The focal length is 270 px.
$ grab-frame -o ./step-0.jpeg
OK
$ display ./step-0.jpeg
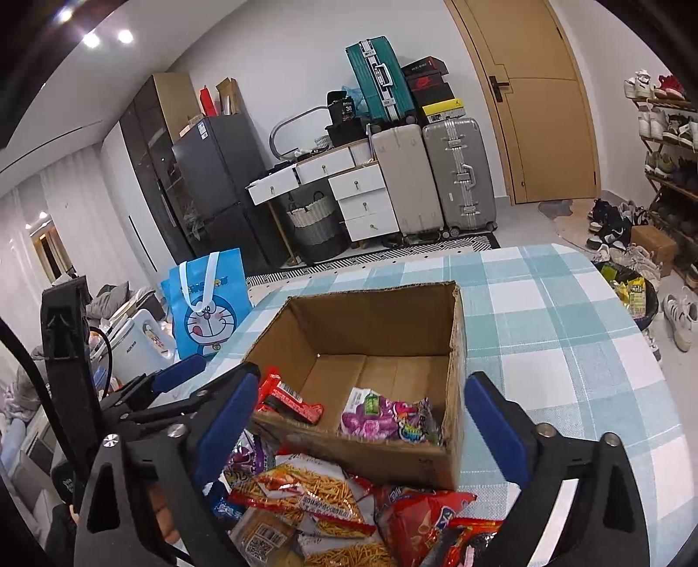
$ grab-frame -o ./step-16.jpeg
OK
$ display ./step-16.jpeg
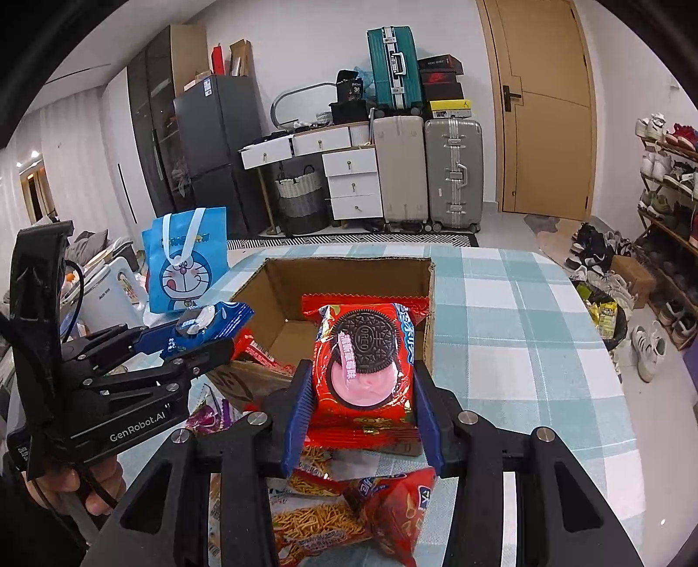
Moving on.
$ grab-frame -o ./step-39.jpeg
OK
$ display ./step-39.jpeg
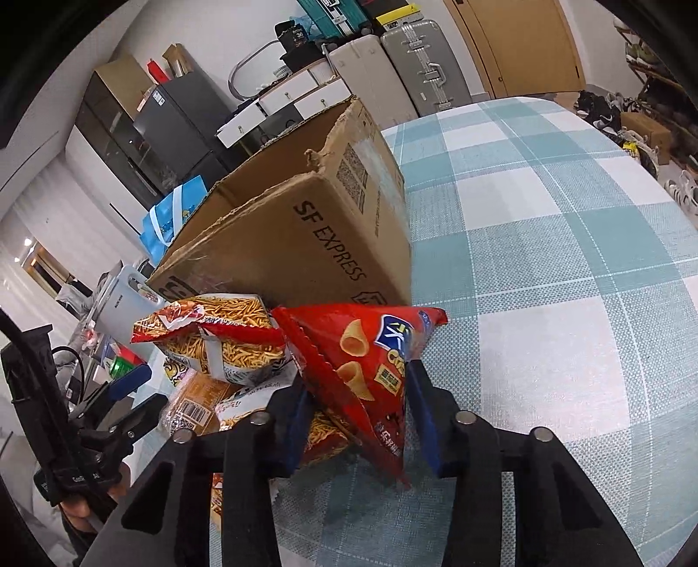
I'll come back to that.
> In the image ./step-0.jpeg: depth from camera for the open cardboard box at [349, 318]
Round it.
1 foot
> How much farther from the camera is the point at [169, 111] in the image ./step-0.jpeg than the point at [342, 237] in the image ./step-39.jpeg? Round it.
5 feet
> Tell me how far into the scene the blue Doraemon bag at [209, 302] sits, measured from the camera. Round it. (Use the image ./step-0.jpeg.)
2 feet
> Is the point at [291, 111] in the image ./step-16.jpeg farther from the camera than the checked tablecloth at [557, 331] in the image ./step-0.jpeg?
yes
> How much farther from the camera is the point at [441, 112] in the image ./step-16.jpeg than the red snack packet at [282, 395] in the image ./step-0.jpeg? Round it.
3 feet
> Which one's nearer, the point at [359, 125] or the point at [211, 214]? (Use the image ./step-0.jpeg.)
the point at [359, 125]
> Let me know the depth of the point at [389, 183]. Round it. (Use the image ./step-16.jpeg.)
5 feet
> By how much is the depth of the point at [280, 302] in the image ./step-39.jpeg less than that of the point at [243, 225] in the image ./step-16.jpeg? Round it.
6 feet
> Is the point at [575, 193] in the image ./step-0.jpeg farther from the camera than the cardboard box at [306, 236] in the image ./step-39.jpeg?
yes
